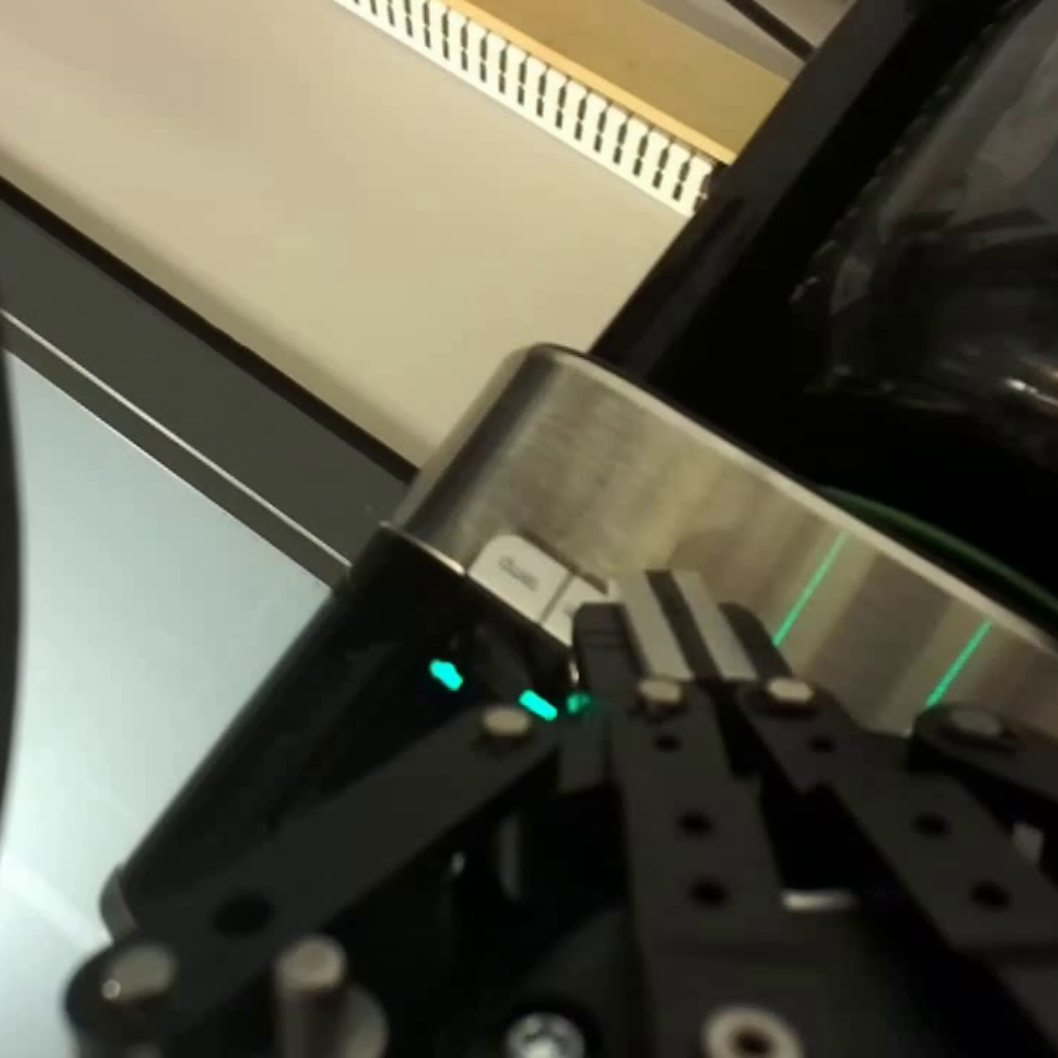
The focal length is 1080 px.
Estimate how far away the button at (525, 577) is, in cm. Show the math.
Real size ≈ 1.5 cm
Opposite edges: (484, 549), (553, 597)
Size in pixels = √((553 - 484)² + (597 - 549)²) = 84 px
Depth = focal length · real size / size in pixels = 1080 · 1.5 / 84 = 19.3 cm
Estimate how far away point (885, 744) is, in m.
0.126
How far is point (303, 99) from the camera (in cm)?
57.5
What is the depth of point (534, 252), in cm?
54.1
